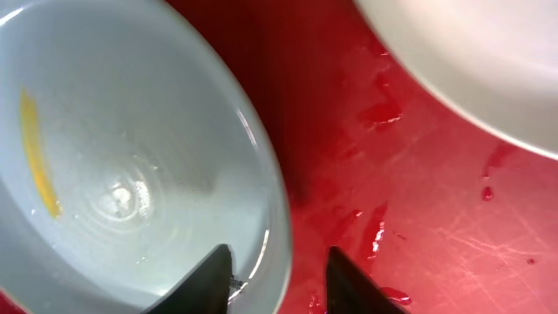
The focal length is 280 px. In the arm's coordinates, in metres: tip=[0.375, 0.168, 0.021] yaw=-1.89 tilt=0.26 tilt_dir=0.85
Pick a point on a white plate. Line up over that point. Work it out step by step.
White plate: at (475, 46)
Spot straight below the gripper: (289, 224)
Offset right in the picture ≈ 0.054 m
Offset up in the picture ≈ 0.067 m
Picture right, in the arm's axes = (cos(yaw), sin(yaw)) = (cos(-1.89), sin(-1.89)) = (-0.314, -0.949)
Picture up, in the arm's axes = (-sin(yaw), cos(yaw)) = (0.949, -0.314)
Move = offset right × picture right + offset up × picture up = 0.054 × (-0.314, -0.949) + 0.067 × (0.949, -0.314) = (0.047, -0.072) m
Goal = tip + move = (0.375, 0.168) + (0.047, -0.072) = (0.422, 0.096) m
Length of the move = √(0.047² + (-0.072)²) = 0.086 m
Lined up already (within 0.02 m)? 0.086 ≥ 0.02, so no
